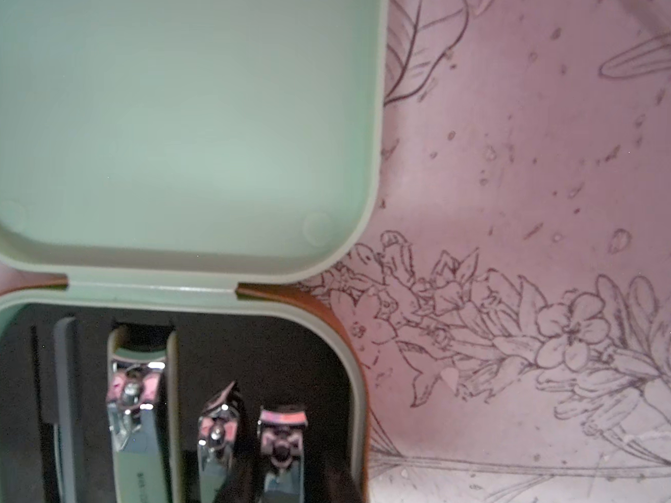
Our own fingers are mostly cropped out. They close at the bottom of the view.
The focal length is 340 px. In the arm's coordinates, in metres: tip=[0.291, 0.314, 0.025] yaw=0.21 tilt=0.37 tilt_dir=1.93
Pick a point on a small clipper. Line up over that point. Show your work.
Small clipper: pixel (280, 438)
Spot straight below the gripper: (289, 472)
Gap right in the picture ≈ -0.002 m
Gap up in the picture ≈ 0.013 m
Picture right, in the arm's axes = (cos(yaw), sin(yaw)) = (cos(0.21), sin(0.21)) = (0.978, 0.208)
Picture up, in the arm's axes = (-sin(yaw), cos(yaw)) = (-0.208, 0.978)
Move = gap right × picture right + gap up × picture up = -0.002 × (0.978, 0.208) + 0.013 × (-0.208, 0.978) = (-0.005, 0.012) m
Goal = tip + move = (0.291, 0.314) + (-0.005, 0.012) = (0.286, 0.326) m
Distance to move = √((-0.005)² + 0.012²) = 0.013 m
Lined up before the move (within 0.02 m)? 0.013 < 0.02, so yes
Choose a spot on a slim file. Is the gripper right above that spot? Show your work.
Slim file: pixel (64, 391)
Spot straight below the gripper: (289, 472)
Gap right in the picture ≈ -0.063 m
Gap up in the picture ≈ 0.021 m
Picture right, in the arm's axes = (cos(yaw), sin(yaw)) = (cos(0.21), sin(0.21)) = (0.978, 0.208)
Picture up, in the arm's axes = (-sin(yaw), cos(yaw)) = (-0.208, 0.978)
Move = gap right × picture right + gap up × picture up = -0.063 × (0.978, 0.208) + 0.021 × (-0.208, 0.978) = (-0.066, 0.007) m
Goal = tip + move = (0.291, 0.314) + (-0.066, 0.007) = (0.225, 0.321) m
Distance to move = √((-0.066)² + 0.007²) = 0.066 m
Lined up (within 0.02 m)? 0.066 ≥ 0.02, so no
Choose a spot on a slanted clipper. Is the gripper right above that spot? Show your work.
Slanted clipper: pixel (216, 443)
Spot straight below the gripper: (289, 472)
Gap right in the picture ≈ -0.019 m
Gap up in the picture ≈ 0.009 m
Picture right, in the arm's axes = (cos(yaw), sin(yaw)) = (cos(0.21), sin(0.21)) = (0.978, 0.208)
Picture up, in the arm's axes = (-sin(yaw), cos(yaw)) = (-0.208, 0.978)
Move = gap right × picture right + gap up × picture up = -0.019 × (0.978, 0.208) + 0.009 × (-0.208, 0.978) = (-0.020, 0.005) m
Goal = tip + move = (0.291, 0.314) + (-0.020, 0.005) = (0.271, 0.319) m
Distance to move = √((-0.020)² + 0.005²) = 0.021 m
Lined up (within 0.02 m)? 0.021 ≥ 0.02, so no
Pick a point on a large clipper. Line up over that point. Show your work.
Large clipper: pixel (145, 455)
Spot straight below the gripper: (289, 472)
Gap right in the picture ≈ -0.039 m
Gap up in the picture ≈ 0.005 m
Picture right, in the arm's axes = (cos(yaw), sin(yaw)) = (cos(0.21), sin(0.21)) = (0.978, 0.208)
Picture up, in the arm's axes = (-sin(yaw), cos(yaw)) = (-0.208, 0.978)
Move = gap right × picture right + gap up × picture up = -0.039 × (0.978, 0.208) + 0.005 × (-0.208, 0.978) = (-0.039, -0.003) m
Goal = tip + move = (0.291, 0.314) + (-0.039, -0.003) = (0.252, 0.311) m
Distance to move = √((-0.039)² + (-0.003)²) = 0.039 m
Lined up before the move (within 0.02 m)? 0.039 ≥ 0.02, so no
